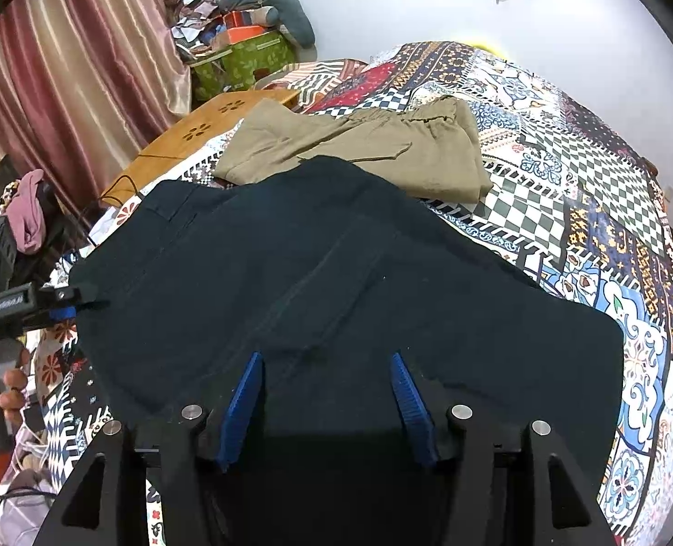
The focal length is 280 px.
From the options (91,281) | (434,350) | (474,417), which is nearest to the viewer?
(474,417)

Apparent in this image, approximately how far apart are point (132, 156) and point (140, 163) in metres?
0.88

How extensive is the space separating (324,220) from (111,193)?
655 millimetres

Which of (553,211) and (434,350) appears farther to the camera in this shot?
(553,211)

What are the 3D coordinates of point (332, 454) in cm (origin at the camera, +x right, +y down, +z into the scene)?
(-0.1, 7.6, 10.2)

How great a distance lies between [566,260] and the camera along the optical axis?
0.18 metres

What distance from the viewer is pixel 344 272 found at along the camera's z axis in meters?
0.15

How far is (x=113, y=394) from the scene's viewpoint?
126 mm

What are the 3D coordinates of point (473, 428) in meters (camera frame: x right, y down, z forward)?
(0.039, 0.043, 0.064)

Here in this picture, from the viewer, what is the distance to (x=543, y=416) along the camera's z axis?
9.9cm

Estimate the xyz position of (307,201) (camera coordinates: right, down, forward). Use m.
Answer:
(-0.020, -0.050, 0.195)

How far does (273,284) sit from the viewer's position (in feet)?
0.51

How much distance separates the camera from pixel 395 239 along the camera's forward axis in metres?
0.17

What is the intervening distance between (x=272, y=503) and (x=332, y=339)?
8.2 centimetres

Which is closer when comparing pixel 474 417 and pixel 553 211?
pixel 474 417

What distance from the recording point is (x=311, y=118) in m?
0.38

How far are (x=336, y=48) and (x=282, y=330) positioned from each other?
1.67m

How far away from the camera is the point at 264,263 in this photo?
166mm

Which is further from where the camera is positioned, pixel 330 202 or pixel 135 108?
pixel 135 108

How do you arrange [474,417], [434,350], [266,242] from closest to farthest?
[474,417]
[434,350]
[266,242]

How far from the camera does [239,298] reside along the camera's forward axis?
0.509ft

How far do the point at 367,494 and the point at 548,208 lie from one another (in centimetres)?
28.0
